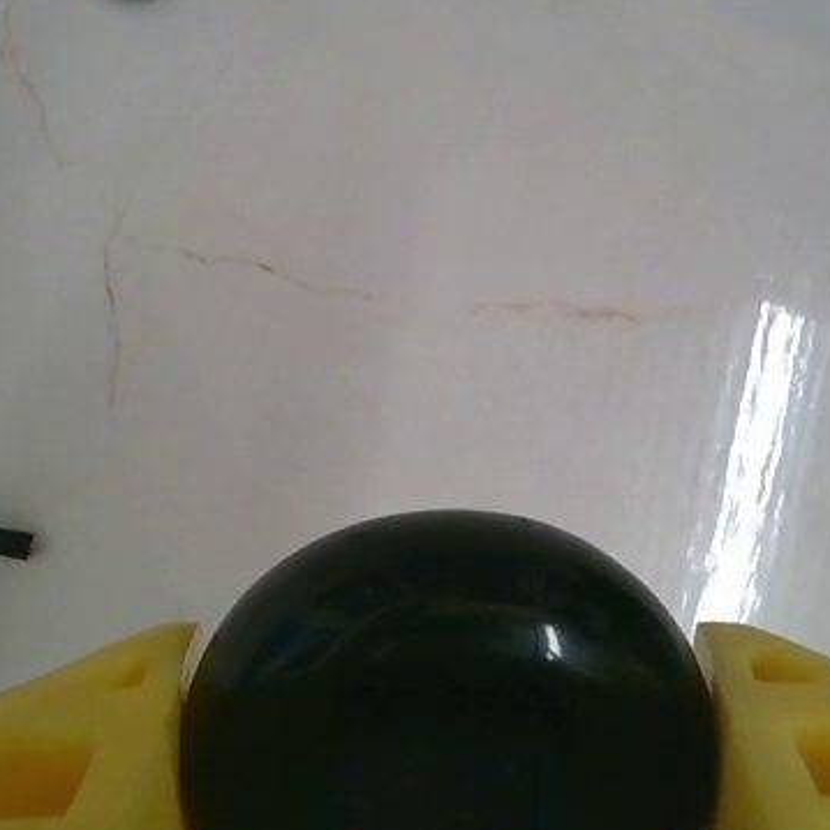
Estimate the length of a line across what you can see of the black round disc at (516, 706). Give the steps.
Actual size ≈ 4.5 cm
Opposite edges: (186, 706), (710, 706)
Size in the image = 710 - 186 = 524 px
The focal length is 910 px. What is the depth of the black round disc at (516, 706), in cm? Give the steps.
Depth = focal length · actual size / size in the image = 910 · 4.5 / 524 = 7.8 cm
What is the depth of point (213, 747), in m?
0.08
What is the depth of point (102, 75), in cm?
20.4
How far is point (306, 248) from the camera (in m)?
0.20
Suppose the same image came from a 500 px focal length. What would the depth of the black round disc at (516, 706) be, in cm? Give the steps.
Depth = focal length · actual size / size in the image = 500 · 4.5 / 524 = 4.3 cm
